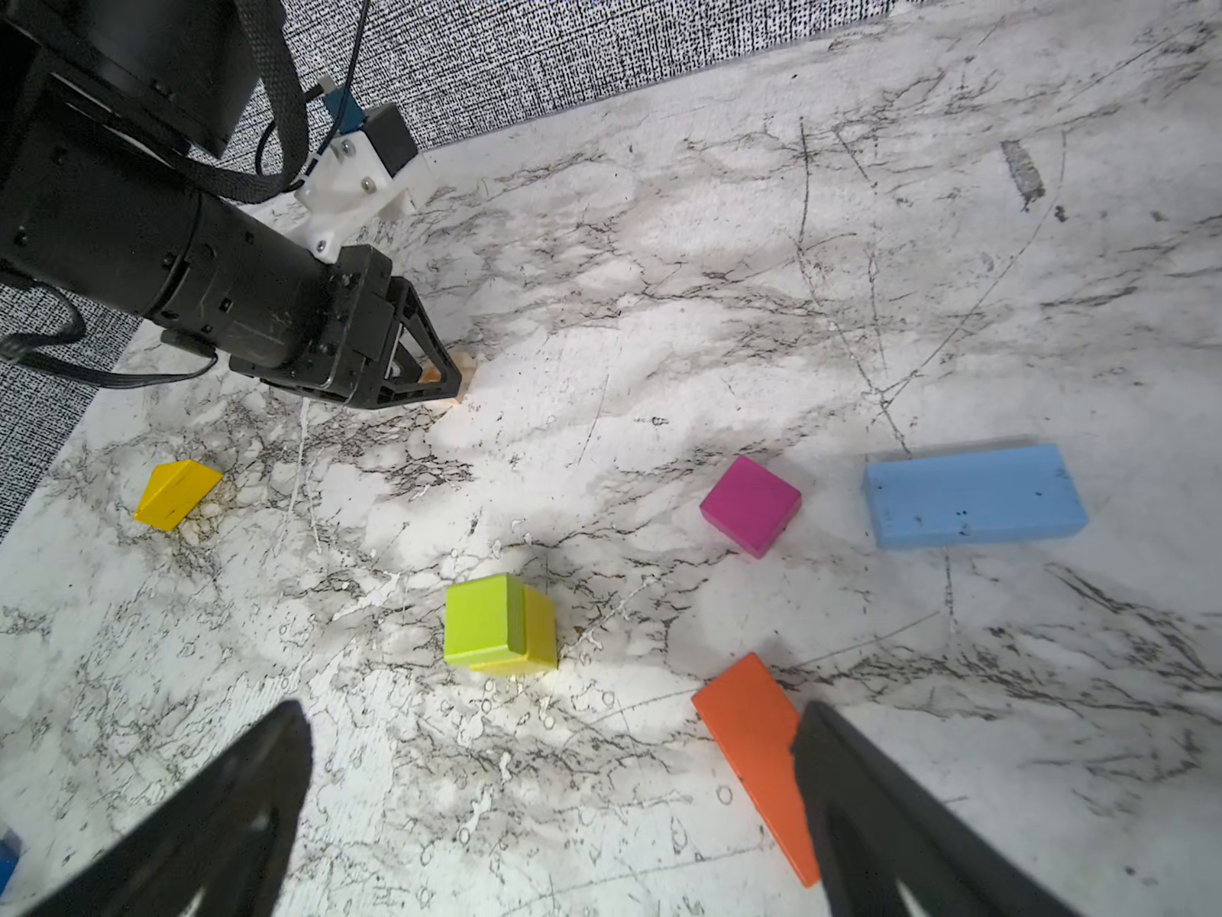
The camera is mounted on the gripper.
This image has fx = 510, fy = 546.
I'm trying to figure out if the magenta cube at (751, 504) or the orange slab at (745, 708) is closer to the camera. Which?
Going with the orange slab.
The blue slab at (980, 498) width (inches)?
1.2 inches or so.
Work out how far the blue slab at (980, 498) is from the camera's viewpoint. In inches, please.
It's about 7.3 inches away.
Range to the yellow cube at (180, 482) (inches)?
Depth: 15.3 inches.
